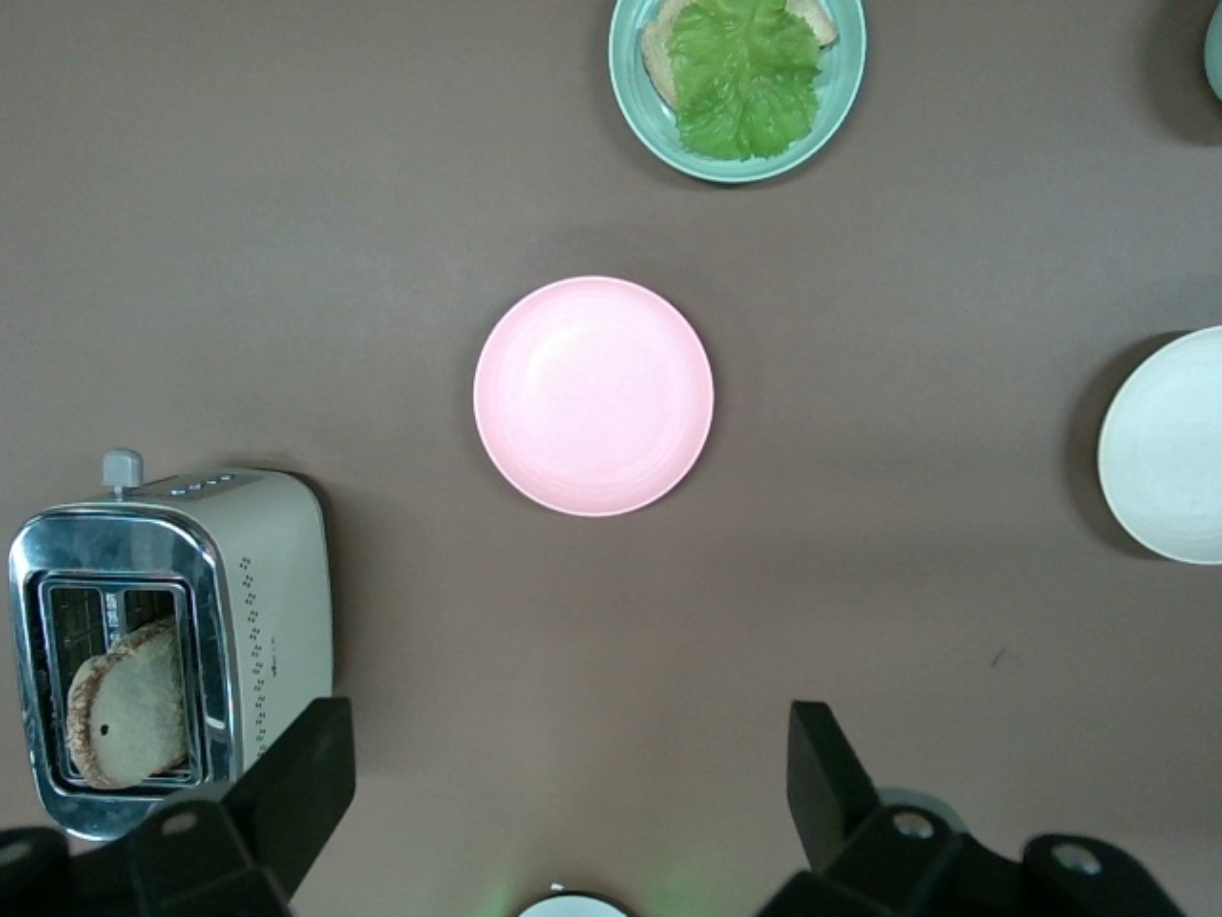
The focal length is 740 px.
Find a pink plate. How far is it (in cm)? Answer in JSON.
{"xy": [592, 373], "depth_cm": 62.9}
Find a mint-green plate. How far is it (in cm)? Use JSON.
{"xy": [842, 62], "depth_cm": 56.6}
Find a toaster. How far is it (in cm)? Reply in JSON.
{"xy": [218, 549], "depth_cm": 49.8}
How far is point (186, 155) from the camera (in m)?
0.617
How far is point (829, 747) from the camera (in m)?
0.128
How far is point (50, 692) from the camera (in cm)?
51.2
